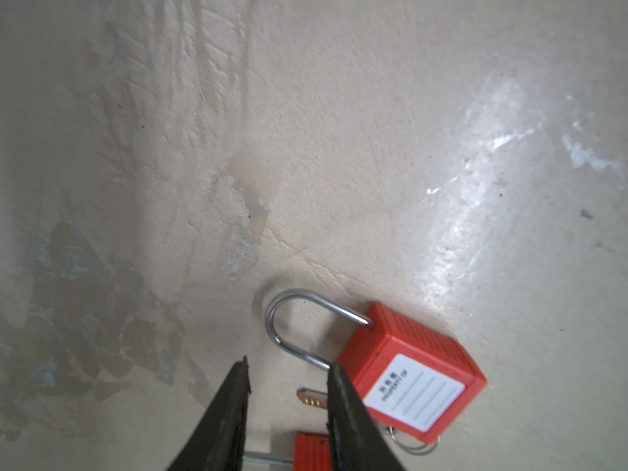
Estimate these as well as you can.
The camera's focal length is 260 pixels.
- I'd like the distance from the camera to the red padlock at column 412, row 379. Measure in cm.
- 11.1 cm
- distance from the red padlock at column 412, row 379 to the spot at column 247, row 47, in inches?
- 5.2 in
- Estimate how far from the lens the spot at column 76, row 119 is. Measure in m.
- 0.094 m
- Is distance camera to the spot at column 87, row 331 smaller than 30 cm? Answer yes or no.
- yes
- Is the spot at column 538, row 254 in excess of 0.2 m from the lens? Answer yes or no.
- no
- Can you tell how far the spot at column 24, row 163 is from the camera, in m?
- 0.099 m
